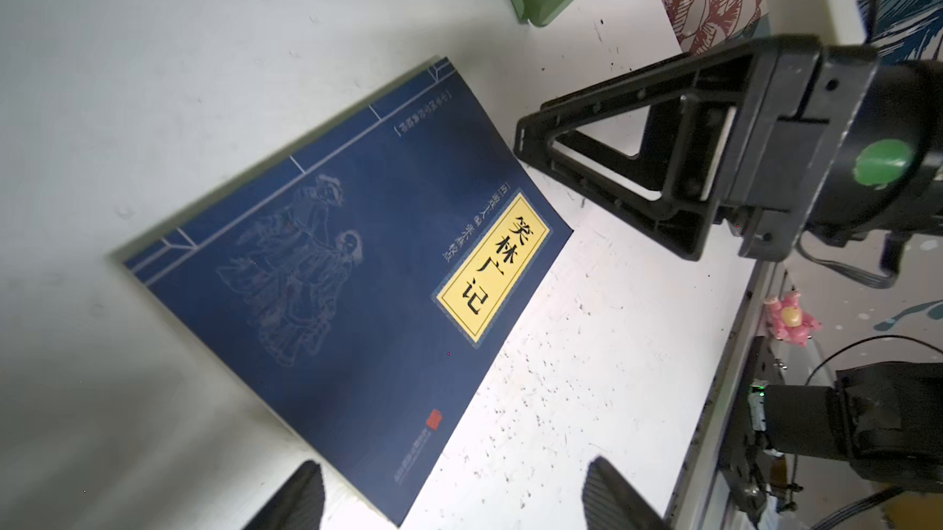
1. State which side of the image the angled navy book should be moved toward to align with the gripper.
right
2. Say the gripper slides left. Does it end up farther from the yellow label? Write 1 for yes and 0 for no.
1
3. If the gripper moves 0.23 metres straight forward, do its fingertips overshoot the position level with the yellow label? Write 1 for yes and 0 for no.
1
